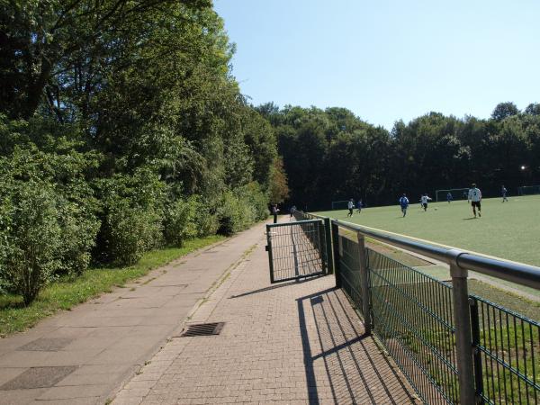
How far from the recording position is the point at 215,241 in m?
25.3

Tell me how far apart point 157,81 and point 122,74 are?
1.36 m

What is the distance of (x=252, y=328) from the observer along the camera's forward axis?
6.92 m

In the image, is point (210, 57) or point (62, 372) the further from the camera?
point (210, 57)

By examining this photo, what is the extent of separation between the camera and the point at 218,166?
96.4 ft

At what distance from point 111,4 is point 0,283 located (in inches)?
492

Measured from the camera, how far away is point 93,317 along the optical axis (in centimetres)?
818

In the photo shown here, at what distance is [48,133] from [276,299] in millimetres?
9152

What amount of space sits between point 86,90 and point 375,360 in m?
18.1

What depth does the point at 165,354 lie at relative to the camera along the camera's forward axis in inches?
233

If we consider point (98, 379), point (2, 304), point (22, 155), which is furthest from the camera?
point (22, 155)

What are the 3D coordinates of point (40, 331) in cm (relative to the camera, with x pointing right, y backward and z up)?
(-338, -721, -191)

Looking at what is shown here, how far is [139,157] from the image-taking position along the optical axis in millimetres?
19016

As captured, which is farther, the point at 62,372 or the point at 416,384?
the point at 62,372

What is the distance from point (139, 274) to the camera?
42.5ft

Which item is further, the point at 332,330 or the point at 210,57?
the point at 210,57

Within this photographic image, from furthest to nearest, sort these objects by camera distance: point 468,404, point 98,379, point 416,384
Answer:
1. point 98,379
2. point 416,384
3. point 468,404

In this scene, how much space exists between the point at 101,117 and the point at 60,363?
602 inches

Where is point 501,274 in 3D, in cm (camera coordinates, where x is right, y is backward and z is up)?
(96, -203, -30)

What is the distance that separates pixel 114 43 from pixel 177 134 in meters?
7.53

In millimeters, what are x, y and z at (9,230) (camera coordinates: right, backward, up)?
(-4365, -8188, -475)

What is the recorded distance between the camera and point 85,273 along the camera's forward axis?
40.0 feet

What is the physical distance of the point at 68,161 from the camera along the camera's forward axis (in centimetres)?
1272
